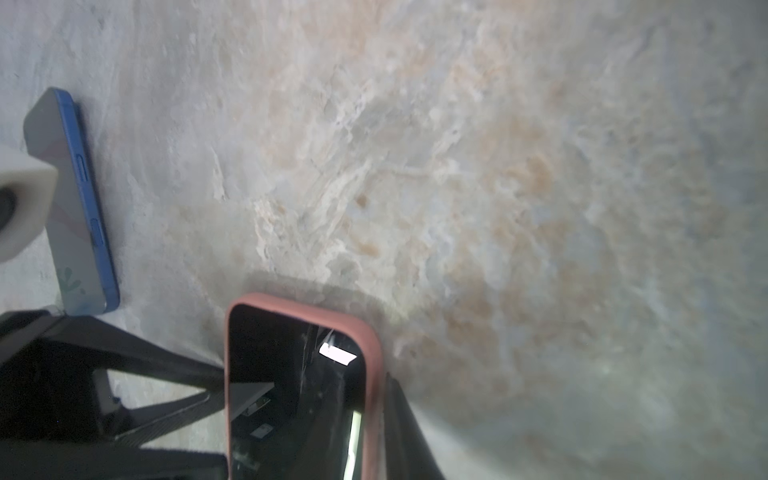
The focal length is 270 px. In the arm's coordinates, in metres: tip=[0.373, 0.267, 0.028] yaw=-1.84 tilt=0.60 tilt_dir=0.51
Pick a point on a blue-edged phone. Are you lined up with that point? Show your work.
Blue-edged phone: pixel (89, 209)
Where the gripper would land, going straight down: (360, 394)
Offset right in the image: about -0.204 m
Offset up in the image: about 0.066 m
Image right, in the arm's axes = (cos(yaw), sin(yaw)) = (cos(-1.84), sin(-1.84)) = (-0.266, -0.964)
Image up, in the arm's axes = (-sin(yaw), cos(yaw)) = (0.964, -0.266)
Move = offset right * image right + offset up * image up = -0.204 * (-0.266, -0.964) + 0.066 * (0.964, -0.266) = (0.118, 0.179) m
Goal = tip + move = (0.373, 0.267) + (0.118, 0.179) = (0.491, 0.446) m
Length of the move = sqrt(0.118^2 + 0.179^2) = 0.214 m
Lined up (within 0.02 m)? 0.214 >= 0.02, so no
